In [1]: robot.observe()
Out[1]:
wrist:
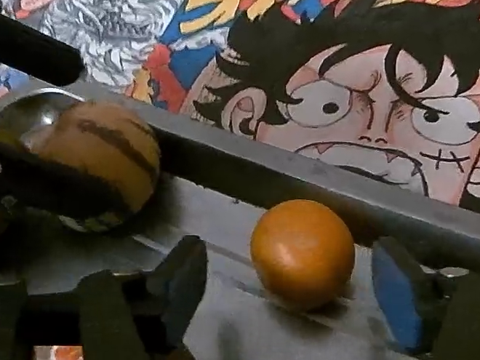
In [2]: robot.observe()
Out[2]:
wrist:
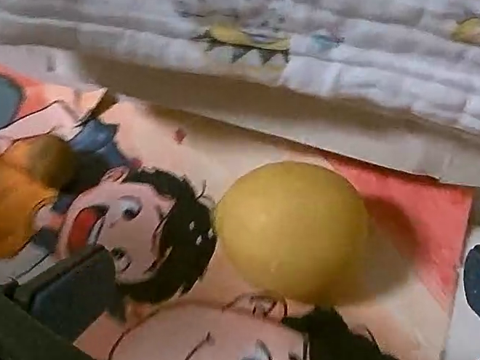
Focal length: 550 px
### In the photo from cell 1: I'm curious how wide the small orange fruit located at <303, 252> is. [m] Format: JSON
{"estimate_m": 0.03}

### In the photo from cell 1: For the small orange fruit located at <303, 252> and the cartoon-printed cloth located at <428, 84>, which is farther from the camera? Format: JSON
{"estimate": "cartoon-printed cloth"}

